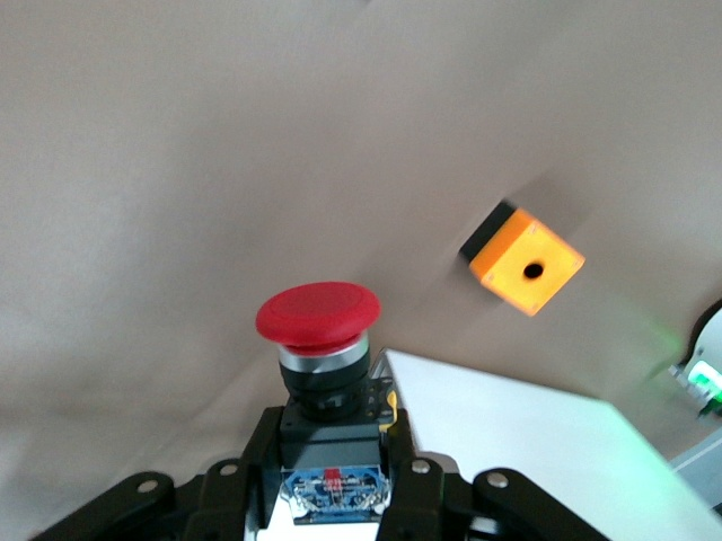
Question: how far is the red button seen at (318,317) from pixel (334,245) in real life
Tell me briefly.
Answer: They're about 31.0 cm apart.

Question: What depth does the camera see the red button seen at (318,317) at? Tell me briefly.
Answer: Estimated at 13.3 cm.

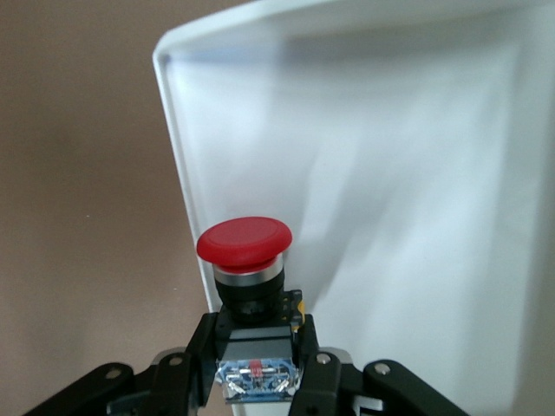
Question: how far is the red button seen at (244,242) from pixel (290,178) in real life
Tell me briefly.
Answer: They're about 10.4 cm apart.

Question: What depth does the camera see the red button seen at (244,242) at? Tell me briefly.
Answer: Estimated at 13.7 cm.

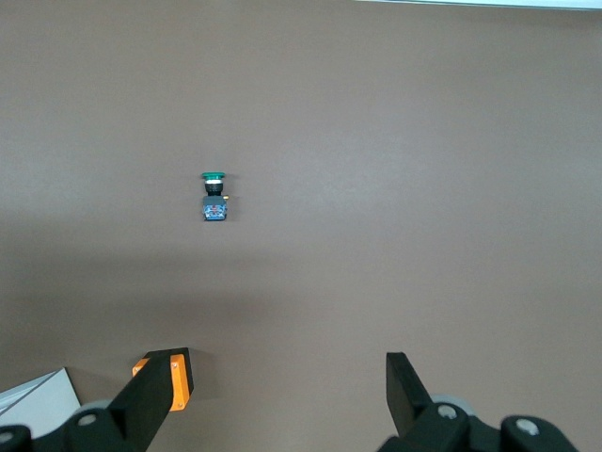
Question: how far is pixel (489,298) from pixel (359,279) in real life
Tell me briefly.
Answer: They're about 24.3 cm apart.

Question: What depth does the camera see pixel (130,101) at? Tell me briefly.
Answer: Estimated at 60.2 cm.

